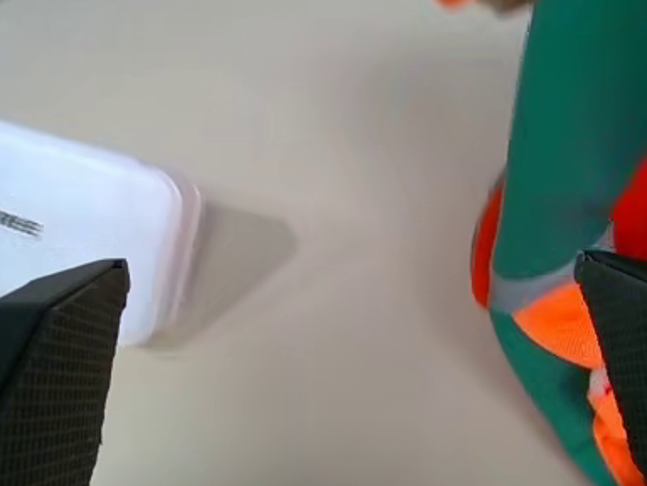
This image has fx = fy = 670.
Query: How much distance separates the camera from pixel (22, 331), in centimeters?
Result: That's 7.0 cm.
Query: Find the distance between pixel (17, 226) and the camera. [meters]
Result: Around 0.313 m.
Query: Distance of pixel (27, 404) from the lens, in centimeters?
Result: It's 6.7 cm away.
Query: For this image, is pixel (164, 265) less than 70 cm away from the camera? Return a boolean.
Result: true
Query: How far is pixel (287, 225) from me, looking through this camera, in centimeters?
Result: The depth is 36.7 cm.
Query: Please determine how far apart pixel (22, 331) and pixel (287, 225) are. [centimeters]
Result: Around 29.8 cm.
